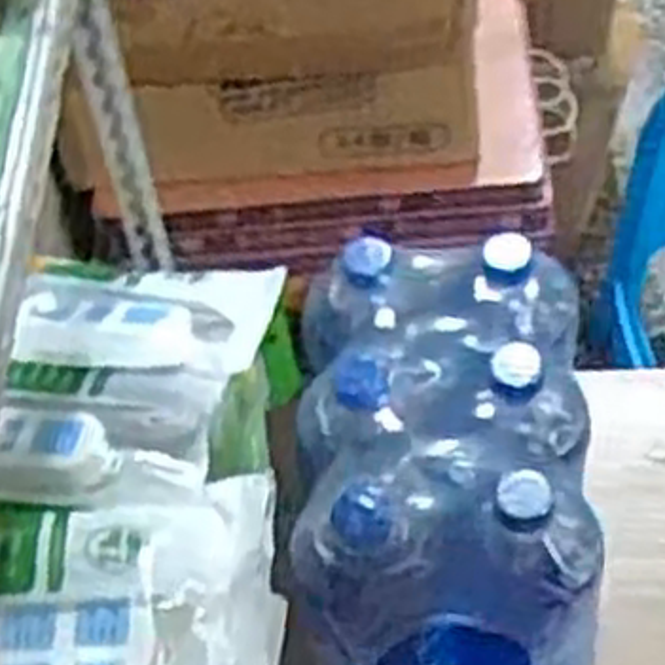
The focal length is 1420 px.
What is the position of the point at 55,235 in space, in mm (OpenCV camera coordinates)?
(-235, -83, 1243)

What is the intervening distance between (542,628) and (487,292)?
24.5 centimetres

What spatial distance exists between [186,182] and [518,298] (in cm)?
35.3

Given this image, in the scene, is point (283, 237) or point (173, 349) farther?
point (283, 237)

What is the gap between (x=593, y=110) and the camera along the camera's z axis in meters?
1.628

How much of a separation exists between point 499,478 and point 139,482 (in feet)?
0.771

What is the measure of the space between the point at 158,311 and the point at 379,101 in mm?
291

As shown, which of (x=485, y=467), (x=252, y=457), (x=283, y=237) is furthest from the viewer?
(x=283, y=237)

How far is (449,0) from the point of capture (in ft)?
3.562

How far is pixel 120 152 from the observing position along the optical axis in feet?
3.392

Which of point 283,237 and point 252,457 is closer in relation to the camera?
point 252,457

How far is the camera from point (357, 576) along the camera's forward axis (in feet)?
2.997

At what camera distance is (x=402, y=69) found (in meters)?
1.142

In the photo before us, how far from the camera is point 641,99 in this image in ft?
6.444

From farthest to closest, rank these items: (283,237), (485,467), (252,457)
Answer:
(283,237) → (252,457) → (485,467)

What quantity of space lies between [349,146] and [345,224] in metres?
0.071

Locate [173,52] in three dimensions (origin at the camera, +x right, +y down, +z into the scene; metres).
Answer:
(-0.124, -0.221, 1.137)

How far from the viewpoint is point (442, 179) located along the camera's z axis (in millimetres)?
1235

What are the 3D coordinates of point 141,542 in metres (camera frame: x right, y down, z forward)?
(-0.116, 0.129, 0.879)

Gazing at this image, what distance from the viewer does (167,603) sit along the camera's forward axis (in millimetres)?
859

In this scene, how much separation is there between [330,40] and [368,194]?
0.163 m

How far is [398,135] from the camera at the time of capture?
1.206 m
